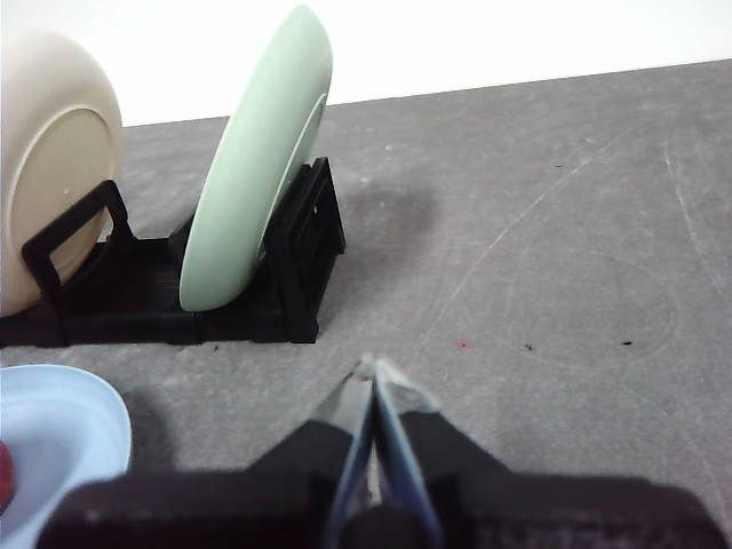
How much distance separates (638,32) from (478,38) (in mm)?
199

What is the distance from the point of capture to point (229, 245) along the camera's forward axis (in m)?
0.25

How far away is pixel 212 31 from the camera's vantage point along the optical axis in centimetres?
71.1

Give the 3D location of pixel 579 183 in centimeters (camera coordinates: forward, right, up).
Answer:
(44.4, 17.5, 7.7)

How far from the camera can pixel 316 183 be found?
0.34 m

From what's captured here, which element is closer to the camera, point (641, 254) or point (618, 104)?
point (641, 254)

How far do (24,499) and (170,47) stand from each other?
0.65 metres

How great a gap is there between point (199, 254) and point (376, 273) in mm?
156

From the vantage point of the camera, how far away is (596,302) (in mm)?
317

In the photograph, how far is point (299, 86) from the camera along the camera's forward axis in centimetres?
25.6

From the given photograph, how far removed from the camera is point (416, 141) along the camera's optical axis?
582 mm

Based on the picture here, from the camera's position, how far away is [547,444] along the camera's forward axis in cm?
24.2

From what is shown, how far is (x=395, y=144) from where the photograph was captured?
584mm

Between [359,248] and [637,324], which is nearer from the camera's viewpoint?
[637,324]

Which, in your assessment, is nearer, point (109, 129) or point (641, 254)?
point (641, 254)

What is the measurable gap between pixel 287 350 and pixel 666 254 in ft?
0.84

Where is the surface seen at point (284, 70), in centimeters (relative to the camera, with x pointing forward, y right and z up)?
(24.7, -4.3, 9.7)

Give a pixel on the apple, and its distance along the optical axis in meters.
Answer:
[6, 474], 0.255 meters
